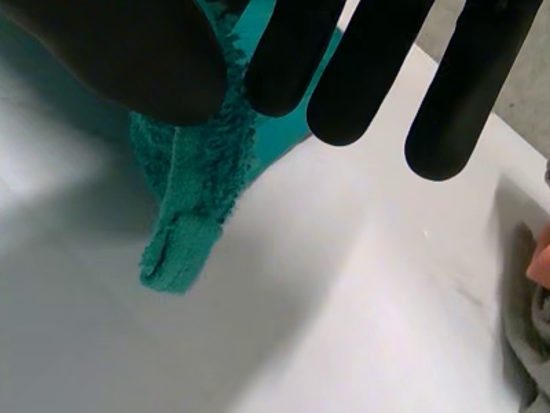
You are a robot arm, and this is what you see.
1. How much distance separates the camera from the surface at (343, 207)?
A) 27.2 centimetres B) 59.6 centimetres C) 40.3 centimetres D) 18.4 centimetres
A) 27.2 centimetres
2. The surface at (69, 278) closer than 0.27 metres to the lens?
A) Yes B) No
A) Yes
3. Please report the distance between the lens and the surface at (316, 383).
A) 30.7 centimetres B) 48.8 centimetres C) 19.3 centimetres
C) 19.3 centimetres
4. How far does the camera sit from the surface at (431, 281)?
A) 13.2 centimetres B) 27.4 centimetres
B) 27.4 centimetres
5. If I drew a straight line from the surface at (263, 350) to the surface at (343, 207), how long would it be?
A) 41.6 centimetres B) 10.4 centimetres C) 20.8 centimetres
B) 10.4 centimetres
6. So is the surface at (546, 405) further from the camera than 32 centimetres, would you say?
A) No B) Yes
A) No
